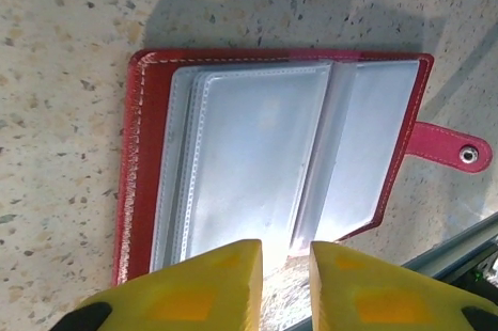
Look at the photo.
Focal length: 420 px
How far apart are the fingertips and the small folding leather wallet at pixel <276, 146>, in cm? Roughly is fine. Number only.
6

